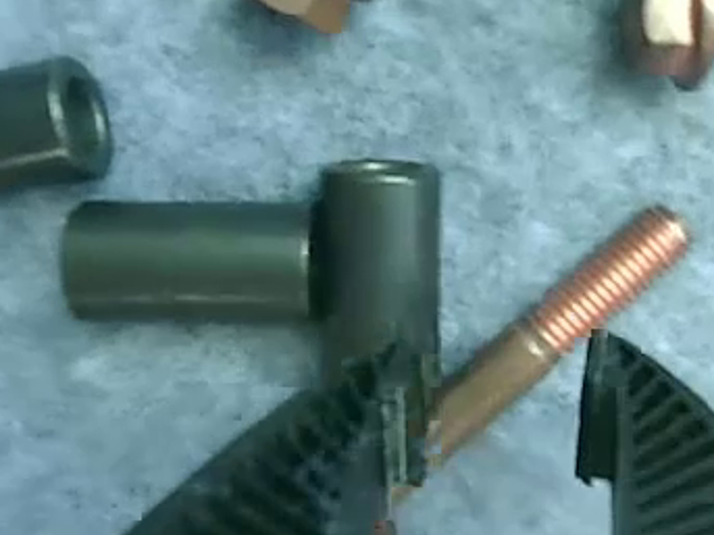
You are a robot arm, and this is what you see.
By my estimate, pixel (205, 269) is 13.8 centimetres from the camera.
As the crow flies, the copper bolt located at (583, 277) to pixel (608, 186) is 1.5 centimetres.
Between pixel (5, 132) and pixel (700, 375), the distance is 11.0 centimetres.
The camera is separated from the copper bolt located at (583, 277) by 14.2 centimetres.
Measured point to point, pixel (438, 417) and pixel (205, 269) are 4.2 centimetres apart.
The z-distance from the camera to pixel (700, 375) is 14.9 centimetres.
Looking through the camera, pixel (608, 186) is about 14.3 centimetres away.
Measured in 3D, the distance from pixel (321, 190) to pixel (536, 396) is 4.9 centimetres.
